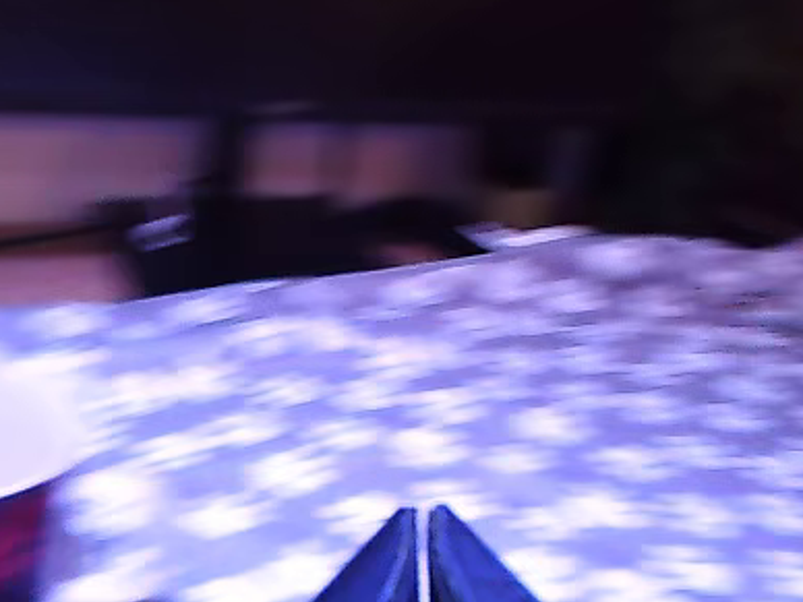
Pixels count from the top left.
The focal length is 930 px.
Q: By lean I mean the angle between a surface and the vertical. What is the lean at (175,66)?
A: ~0°
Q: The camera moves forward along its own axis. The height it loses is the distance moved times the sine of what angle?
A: ~24°
